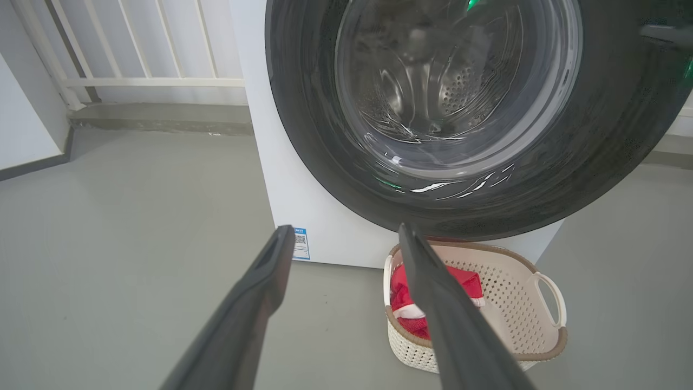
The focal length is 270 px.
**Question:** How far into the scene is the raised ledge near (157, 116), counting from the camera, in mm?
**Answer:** It's roughly 1183 mm from the lens.

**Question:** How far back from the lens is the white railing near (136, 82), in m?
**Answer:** It's 1.143 m away.

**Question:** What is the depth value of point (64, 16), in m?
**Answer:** Close to 1.007 m.

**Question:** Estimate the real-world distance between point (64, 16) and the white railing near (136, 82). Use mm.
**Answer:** Close to 360 mm.

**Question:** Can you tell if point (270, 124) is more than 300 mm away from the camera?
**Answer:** yes

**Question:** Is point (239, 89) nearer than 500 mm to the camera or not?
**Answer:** no

